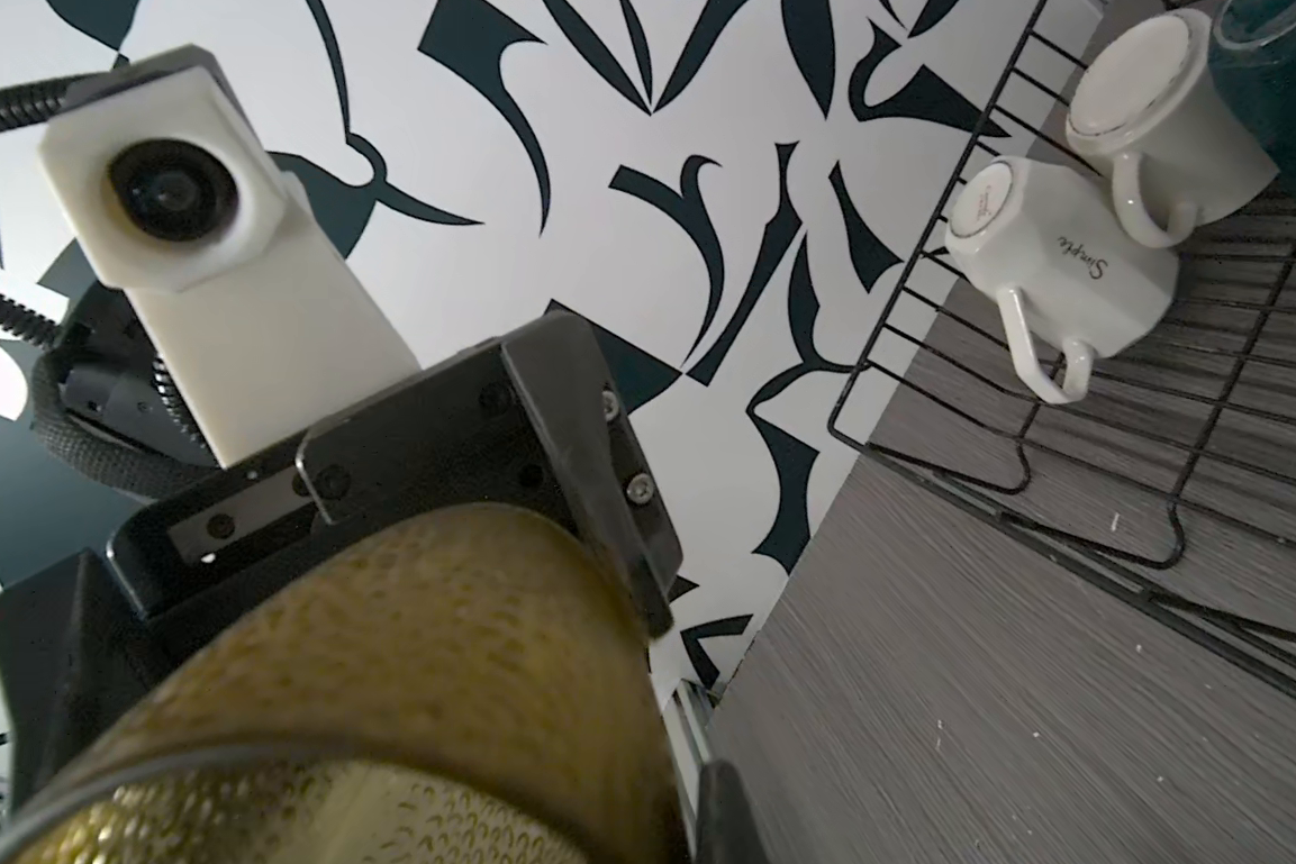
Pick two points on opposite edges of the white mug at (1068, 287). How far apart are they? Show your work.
Actual size ≈ 12.3 cm
Edge pixels: (966, 185), (1127, 346)
Apparent size = √((1127 − 966)² + (346 − 185)²) = 228 px
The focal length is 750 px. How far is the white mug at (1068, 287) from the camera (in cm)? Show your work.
Distance = focal length × actual size / apparent size = 750 × 12.3 / 228 = 40.5 cm
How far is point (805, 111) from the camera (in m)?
0.63
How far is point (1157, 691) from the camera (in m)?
0.37
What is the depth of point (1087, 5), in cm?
65.9
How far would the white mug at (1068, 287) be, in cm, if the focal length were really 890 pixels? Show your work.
Distance = focal length × actual size / apparent size = 890 × 12.3 / 228 = 48.0 cm
